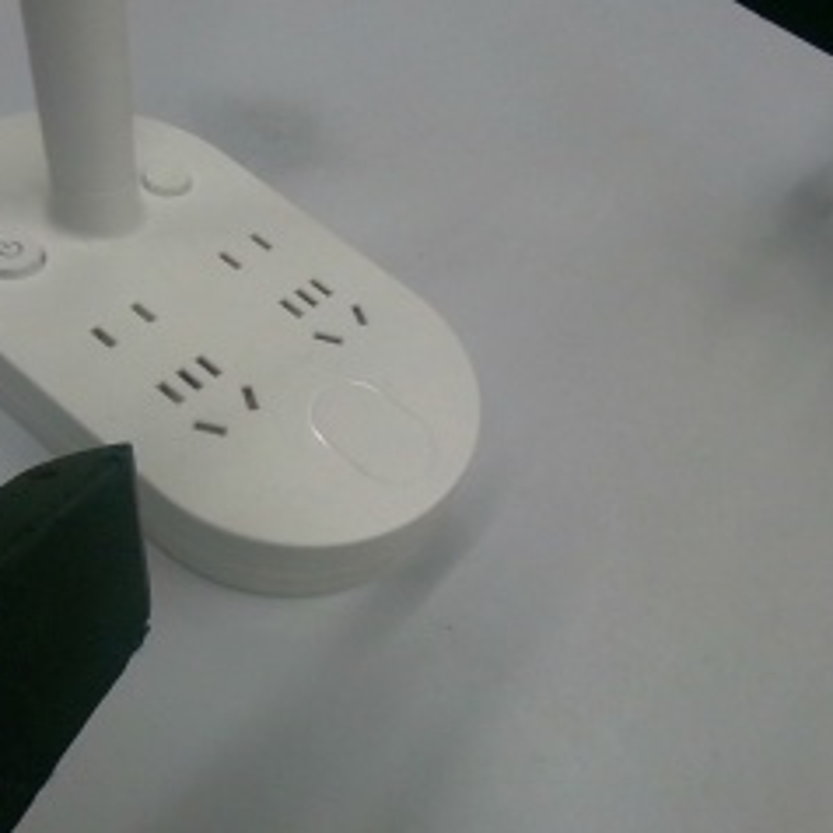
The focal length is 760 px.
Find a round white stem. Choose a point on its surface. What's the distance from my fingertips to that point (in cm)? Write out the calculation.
Where the fingertips would meet: pixel (502, 470), depth ≈ 11.4 cm
Round white stem: pixel (85, 106), depth ≈ 18.0 cm
Forward = object depth - fingertip depth = 18.0 - 11.4 = 6.6 cm
Right of the fingertips ≈ -9.4 cm
Down from the fingertips ≈ -8.3 cm
Total distance = sqrt(forward^2 + right^2 + down^2) = sqrt(6.6^2 + (-9.4)^2 + (-8.3)^2) = 14.2 cm
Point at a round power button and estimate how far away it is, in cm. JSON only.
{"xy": [8, 257], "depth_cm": 19.7}
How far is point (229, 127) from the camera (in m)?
0.302
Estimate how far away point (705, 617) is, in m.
0.229
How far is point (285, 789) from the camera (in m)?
0.173
